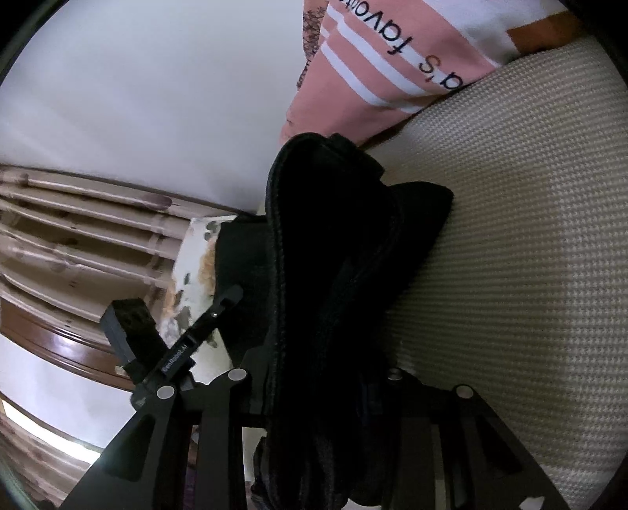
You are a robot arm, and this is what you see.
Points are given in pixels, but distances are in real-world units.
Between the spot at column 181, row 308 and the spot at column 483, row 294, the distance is seventy-five centimetres.
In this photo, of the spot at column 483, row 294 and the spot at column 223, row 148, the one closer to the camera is the spot at column 483, row 294.
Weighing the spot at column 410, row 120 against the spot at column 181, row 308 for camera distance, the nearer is the spot at column 410, row 120.
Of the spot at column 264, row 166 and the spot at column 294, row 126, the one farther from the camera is the spot at column 264, row 166.
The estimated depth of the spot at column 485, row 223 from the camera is ten centimetres.
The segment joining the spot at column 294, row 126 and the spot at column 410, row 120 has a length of fourteen centimetres.
